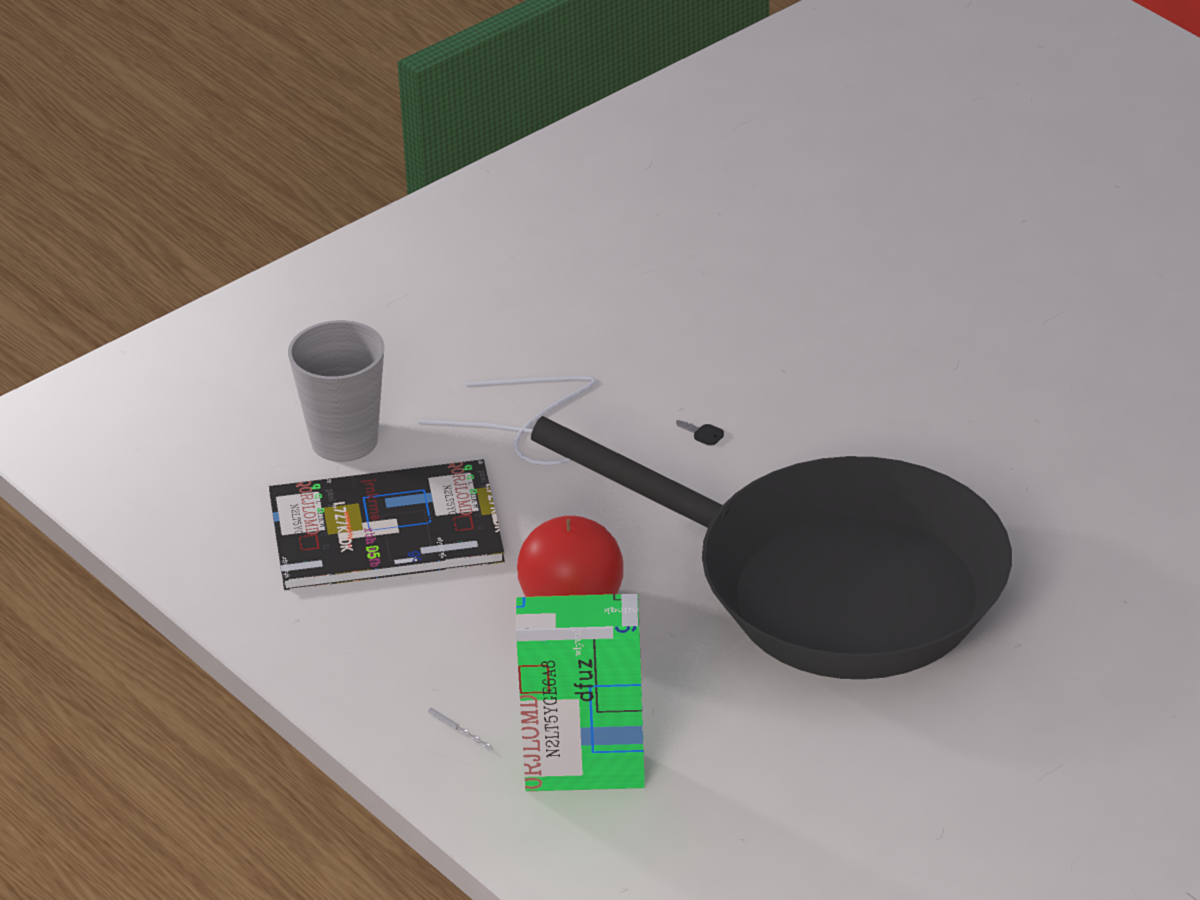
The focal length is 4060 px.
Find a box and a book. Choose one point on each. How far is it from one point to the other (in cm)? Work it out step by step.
Box: pixel (580, 692), depth ≈ 294.9 cm
Book: pixel (385, 524), depth ≈ 324.2 cm
Difference across the image ≈ 19.6 cm
Depth difference = 324.2 - 294.9 = 29.3 cm
Total distance = √(difference across the image² + depth difference²) = √(19.6² + 29.3²) = 35.3 cm
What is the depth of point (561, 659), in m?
2.928
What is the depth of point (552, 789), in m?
3.009
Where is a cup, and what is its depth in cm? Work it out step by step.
Position in the image: (339, 386)
Opposite edges: (336, 320), (336, 461)
Size in the image = 461 - 320 = 141 px
Real size ≈ 11.5 cm
Distance = focal length × real size / size in the image = 4060 × 11.5 / 141 = 331.1 cm
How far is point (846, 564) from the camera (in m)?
3.195
